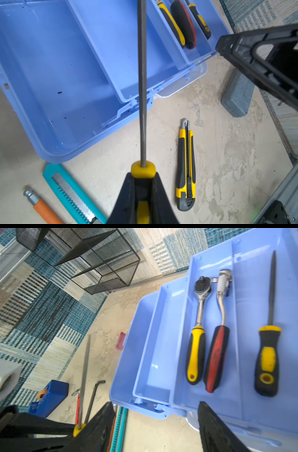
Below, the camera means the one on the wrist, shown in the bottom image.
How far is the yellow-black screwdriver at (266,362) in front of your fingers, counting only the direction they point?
0.026 metres from the fingertips.
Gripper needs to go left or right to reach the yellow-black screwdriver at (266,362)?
Confirmed: right.
